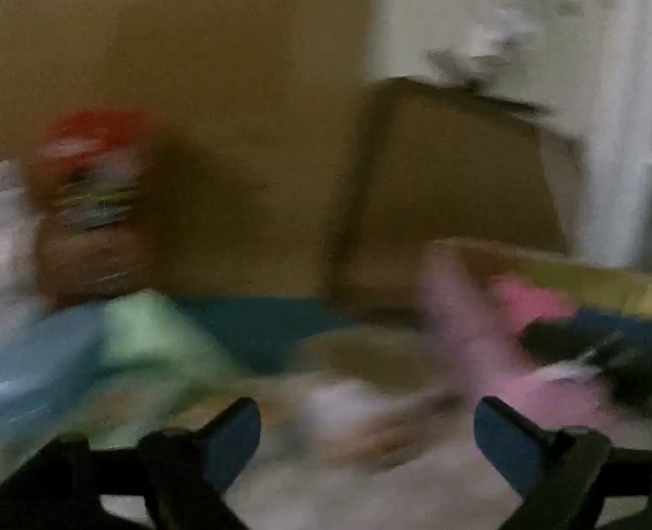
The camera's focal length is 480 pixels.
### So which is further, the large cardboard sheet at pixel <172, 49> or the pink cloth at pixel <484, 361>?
The large cardboard sheet

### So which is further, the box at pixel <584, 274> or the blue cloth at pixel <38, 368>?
The box

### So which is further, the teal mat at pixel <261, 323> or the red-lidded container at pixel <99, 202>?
The teal mat

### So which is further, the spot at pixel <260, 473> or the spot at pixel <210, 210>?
The spot at pixel <210, 210>

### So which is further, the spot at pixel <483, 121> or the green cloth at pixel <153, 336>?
The spot at pixel <483, 121>

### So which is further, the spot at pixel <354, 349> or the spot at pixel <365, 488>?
The spot at pixel <354, 349>

